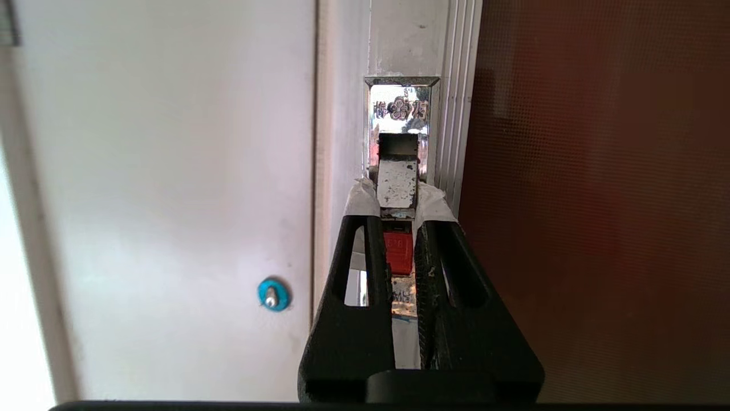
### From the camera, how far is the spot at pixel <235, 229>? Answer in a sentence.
The estimated depth of the spot at pixel <235, 229> from the camera is 20.0 inches.

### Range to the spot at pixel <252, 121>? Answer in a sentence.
The depth of the spot at pixel <252, 121> is 18.1 inches.

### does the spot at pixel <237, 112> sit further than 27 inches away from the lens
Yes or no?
no

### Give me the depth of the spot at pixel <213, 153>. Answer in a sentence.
The image puts the spot at pixel <213, 153> at a depth of 18.9 inches.

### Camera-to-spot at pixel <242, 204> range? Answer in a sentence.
From the lens, the spot at pixel <242, 204> is about 19.6 inches away.

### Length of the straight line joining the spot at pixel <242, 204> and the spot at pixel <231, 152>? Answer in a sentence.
The estimated distance from the spot at pixel <231, 152> to the spot at pixel <242, 204> is 2.7 inches.

